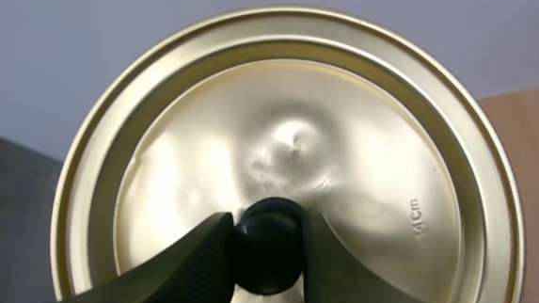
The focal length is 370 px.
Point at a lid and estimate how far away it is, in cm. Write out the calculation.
Position in the image: (310, 106)
Edge pixels: (76, 137), (518, 200)
Apparent size = √((518 - 76)² + (200 - 137)²) = 446 px
Actual size ≈ 17.3 cm
Depth = focal length × actual size / apparent size = 370 × 17.3 / 446 = 14.4 cm
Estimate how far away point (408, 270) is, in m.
0.142
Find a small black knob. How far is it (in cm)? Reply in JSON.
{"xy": [266, 243], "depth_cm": 11.5}
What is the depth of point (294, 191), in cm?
14.9
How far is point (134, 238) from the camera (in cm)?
15.2
